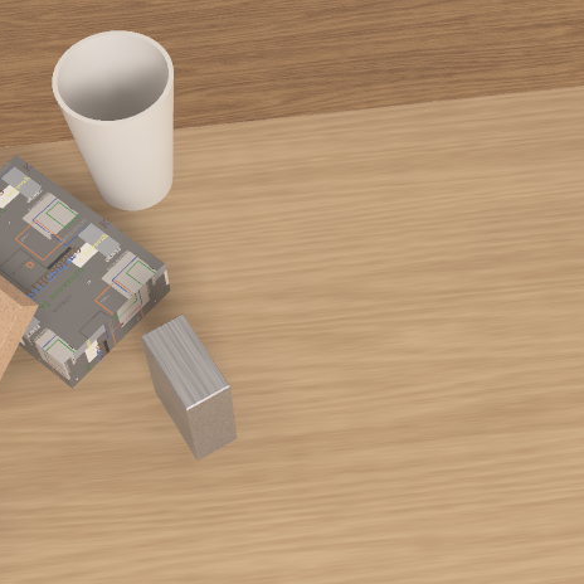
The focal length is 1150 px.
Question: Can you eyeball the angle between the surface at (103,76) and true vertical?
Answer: Roughly 6 degrees.

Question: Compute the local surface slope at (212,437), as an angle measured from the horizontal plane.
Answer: Roughly 90 degrees.

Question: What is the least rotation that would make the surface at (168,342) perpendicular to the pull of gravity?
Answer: Roughly 0 degrees.

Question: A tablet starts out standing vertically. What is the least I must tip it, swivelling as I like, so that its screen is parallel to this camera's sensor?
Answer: Roughly 60 degrees.

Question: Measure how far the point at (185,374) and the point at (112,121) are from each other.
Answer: Roughly 0.16 meters.

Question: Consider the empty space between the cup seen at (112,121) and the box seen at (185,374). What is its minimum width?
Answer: Roughly 0.12 meters.

